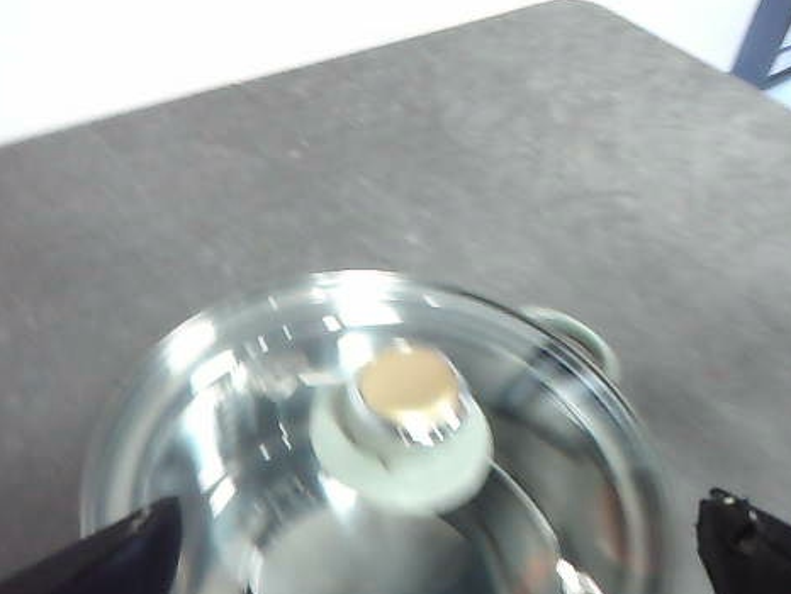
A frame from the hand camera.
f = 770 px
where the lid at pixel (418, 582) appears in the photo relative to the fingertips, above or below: below
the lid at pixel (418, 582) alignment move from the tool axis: 0.5 inches left, 7.4 inches down
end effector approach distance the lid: 9.3 inches
